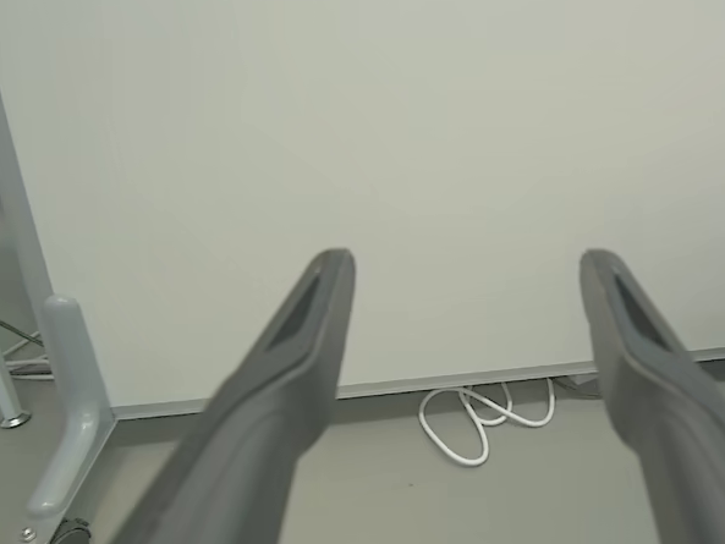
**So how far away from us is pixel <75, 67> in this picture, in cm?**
66.6

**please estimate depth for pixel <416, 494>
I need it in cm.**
77.2

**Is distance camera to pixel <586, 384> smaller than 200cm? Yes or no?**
Yes

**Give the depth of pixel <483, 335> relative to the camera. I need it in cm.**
81.2

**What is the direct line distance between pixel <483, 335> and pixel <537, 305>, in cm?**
8.5

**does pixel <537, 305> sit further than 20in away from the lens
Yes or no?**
Yes

